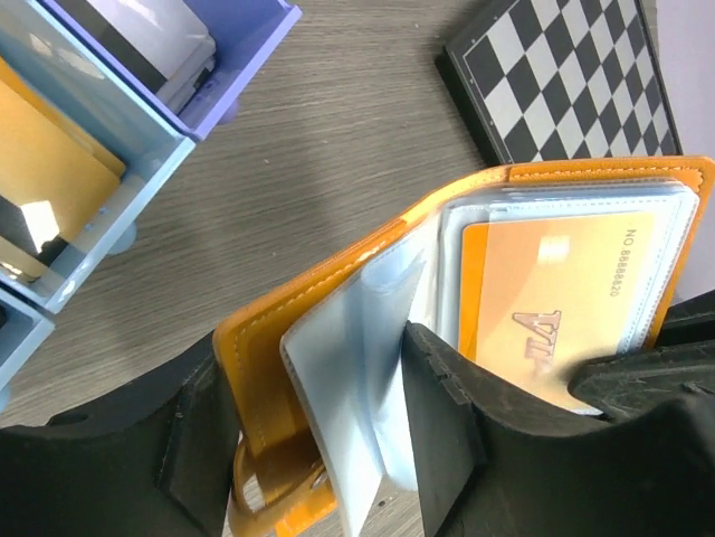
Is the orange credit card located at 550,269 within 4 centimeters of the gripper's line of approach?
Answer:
Nope
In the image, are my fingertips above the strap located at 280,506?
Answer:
Yep.
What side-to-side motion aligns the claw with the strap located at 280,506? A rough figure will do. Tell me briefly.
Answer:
Around 1 centimeter left.
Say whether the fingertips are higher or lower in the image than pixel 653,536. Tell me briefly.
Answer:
In the image, the fingertips appear higher than pixel 653,536.
